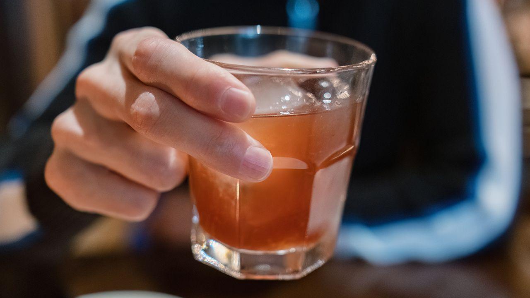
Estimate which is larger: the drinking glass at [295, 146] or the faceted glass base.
The drinking glass
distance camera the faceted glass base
23.1 centimeters
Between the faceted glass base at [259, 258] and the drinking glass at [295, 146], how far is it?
5.3 centimeters
